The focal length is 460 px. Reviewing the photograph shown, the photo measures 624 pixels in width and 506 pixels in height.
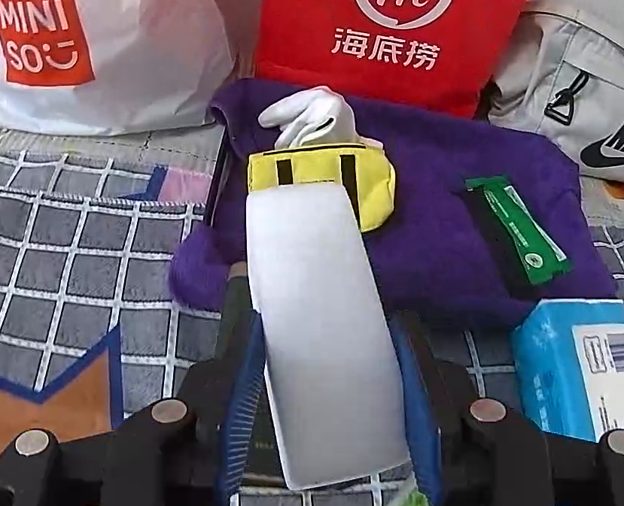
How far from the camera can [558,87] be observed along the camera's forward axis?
0.411m

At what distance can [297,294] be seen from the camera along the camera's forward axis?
0.113 metres

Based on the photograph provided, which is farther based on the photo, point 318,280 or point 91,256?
point 91,256

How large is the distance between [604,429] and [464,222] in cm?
21.5

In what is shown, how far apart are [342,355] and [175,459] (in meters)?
0.047

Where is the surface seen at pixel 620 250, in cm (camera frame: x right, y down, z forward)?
(32.4, 0.5, 41.1)

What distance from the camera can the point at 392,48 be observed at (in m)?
0.374

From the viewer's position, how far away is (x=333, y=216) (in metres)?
0.126

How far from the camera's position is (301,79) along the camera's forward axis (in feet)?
1.332

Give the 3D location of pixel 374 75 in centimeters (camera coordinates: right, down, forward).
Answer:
(5.7, -16.2, 39.9)

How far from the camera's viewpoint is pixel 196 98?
372 mm

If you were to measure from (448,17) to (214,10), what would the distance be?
201 millimetres

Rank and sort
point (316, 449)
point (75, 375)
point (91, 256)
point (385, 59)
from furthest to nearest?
point (385, 59) → point (91, 256) → point (75, 375) → point (316, 449)

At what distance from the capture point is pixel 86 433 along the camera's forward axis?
0.243 meters

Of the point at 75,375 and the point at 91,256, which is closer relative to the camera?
the point at 75,375

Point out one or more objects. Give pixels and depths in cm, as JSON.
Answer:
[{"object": "bed", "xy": [33, 226], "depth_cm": 31.3}, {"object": "blue tissue pack", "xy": [582, 362], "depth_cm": 26.6}, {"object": "white foam block", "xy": [323, 331], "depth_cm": 10.8}]

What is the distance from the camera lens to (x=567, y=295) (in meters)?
0.354

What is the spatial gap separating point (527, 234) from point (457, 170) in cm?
9.4
